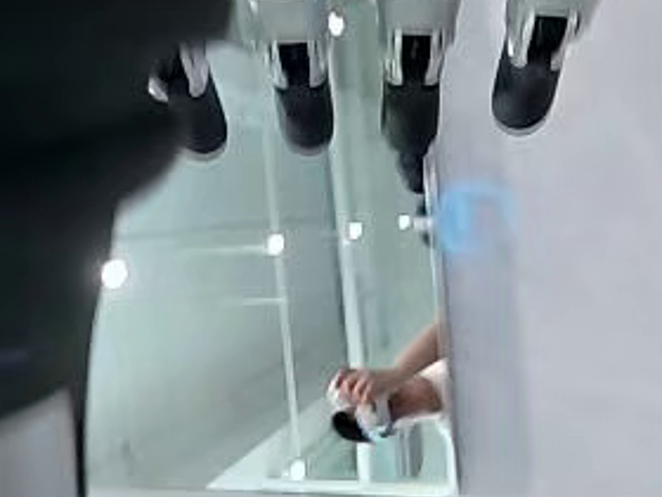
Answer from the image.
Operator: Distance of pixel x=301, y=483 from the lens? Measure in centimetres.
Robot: I'd say 52.1 cm.
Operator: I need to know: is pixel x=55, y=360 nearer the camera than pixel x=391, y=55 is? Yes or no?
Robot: yes
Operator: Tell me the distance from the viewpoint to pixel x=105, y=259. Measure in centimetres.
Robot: The camera is 7.4 cm from pixel x=105, y=259.
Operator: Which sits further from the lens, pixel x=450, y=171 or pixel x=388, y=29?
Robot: Pixel x=450, y=171 is further away.
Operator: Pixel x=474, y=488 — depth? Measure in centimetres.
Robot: Maybe 45.6 cm.
